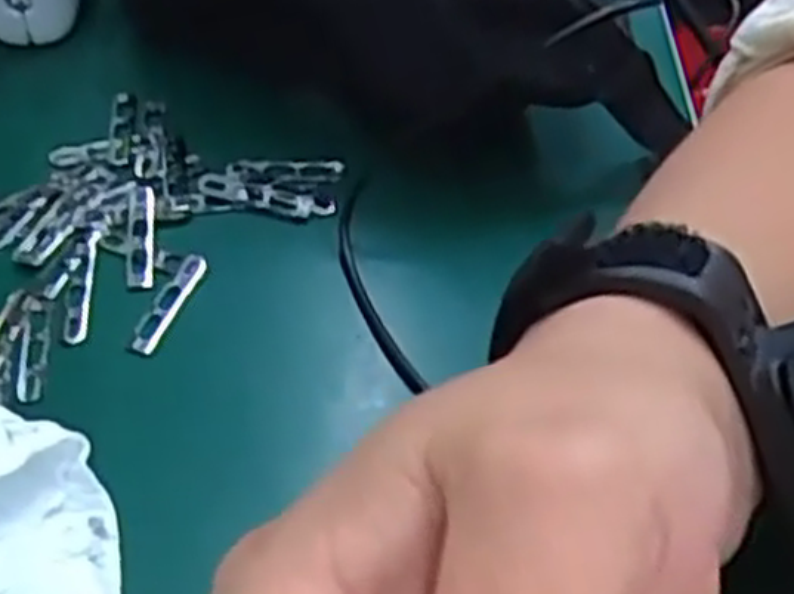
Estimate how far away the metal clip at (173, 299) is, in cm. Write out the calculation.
Endpoints: (201, 255), (134, 354)
True span ≈ 4.1 cm
Span in pixels = √((201 − 134)² + (354 − 255)²) = 120 px
Focal length ≈ 1100 px
Distance = focal length × true span ÷ span in pixels = 1100 × 4.1 ÷ 120 = 37.6 cm
